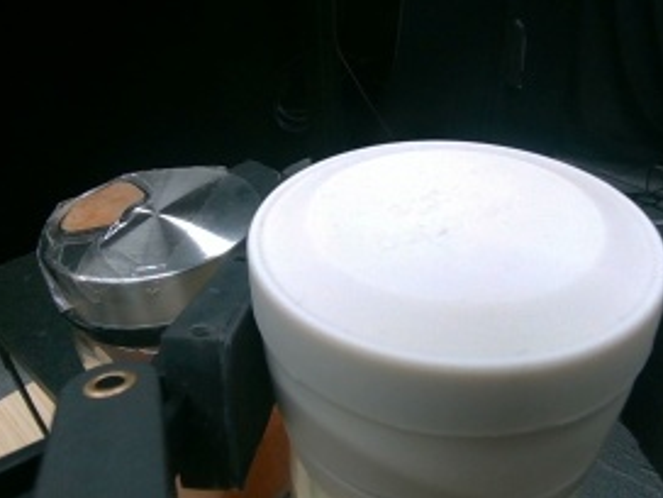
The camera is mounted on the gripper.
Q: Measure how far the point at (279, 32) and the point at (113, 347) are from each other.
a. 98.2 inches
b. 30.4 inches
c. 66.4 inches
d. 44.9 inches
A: c
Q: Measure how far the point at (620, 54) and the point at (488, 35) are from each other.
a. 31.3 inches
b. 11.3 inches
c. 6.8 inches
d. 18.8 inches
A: a
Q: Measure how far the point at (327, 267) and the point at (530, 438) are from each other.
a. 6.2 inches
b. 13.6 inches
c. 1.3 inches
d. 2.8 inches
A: c
